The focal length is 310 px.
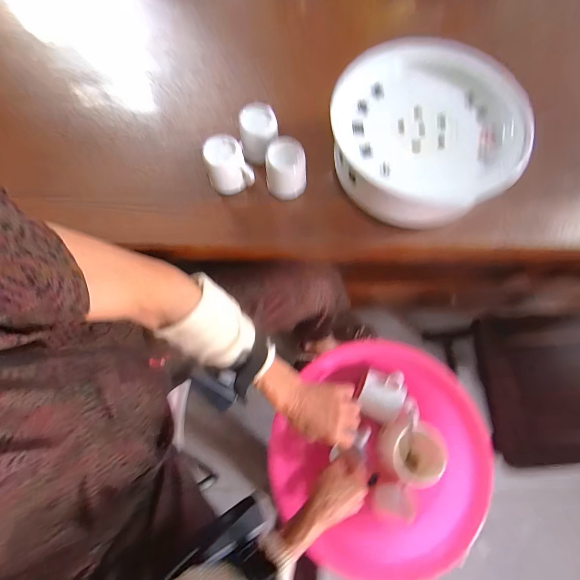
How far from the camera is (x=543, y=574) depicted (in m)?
0.689

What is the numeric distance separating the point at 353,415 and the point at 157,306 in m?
0.324

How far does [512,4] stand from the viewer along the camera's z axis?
0.645 metres

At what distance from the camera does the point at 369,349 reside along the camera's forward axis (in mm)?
501

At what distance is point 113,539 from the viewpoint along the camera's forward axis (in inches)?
14.13

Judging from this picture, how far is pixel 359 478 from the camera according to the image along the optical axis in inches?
16.55

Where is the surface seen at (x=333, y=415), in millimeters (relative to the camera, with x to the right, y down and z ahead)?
(58, 168, 411)

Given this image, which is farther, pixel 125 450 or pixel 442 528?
pixel 442 528

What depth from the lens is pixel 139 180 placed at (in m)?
0.440

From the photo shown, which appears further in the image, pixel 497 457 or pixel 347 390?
pixel 497 457

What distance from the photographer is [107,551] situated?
1.152 ft

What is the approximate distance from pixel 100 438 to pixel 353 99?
486 millimetres

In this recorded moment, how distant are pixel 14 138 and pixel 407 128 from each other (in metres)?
0.620

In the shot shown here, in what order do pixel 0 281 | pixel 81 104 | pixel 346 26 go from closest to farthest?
pixel 0 281 < pixel 81 104 < pixel 346 26

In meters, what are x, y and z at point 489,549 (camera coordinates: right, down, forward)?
(0.488, 0.636, 0.748)

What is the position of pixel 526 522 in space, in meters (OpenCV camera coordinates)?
(0.570, 0.560, 0.736)

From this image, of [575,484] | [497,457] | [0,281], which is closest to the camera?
[0,281]

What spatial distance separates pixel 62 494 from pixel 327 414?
0.295 meters

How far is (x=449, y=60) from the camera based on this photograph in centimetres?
38.8

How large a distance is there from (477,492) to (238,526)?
354 mm

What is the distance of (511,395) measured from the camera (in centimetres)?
60.9

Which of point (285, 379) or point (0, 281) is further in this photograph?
point (285, 379)

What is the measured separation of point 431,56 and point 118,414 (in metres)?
0.573
